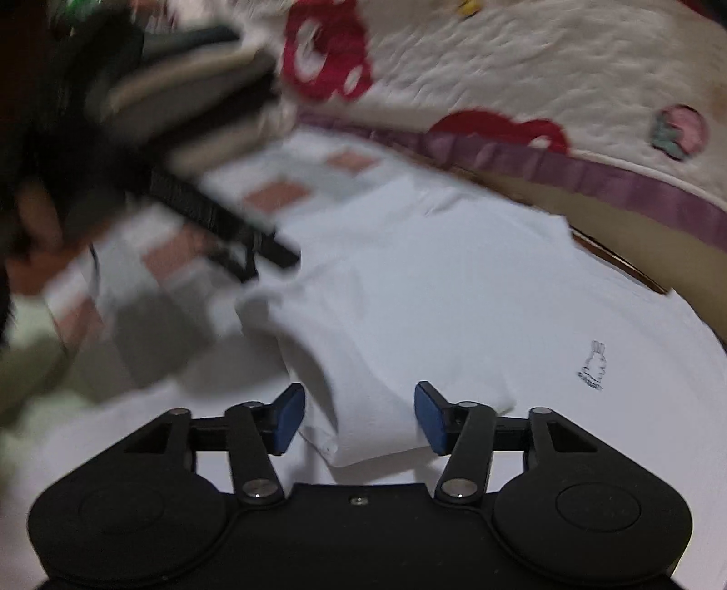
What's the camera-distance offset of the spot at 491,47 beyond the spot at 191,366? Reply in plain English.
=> The spot at 491,47 is farther by 63 mm.
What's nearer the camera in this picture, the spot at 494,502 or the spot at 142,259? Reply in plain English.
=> Looks like the spot at 494,502.
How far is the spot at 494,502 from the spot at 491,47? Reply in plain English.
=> Roughly 442 mm in a straight line.
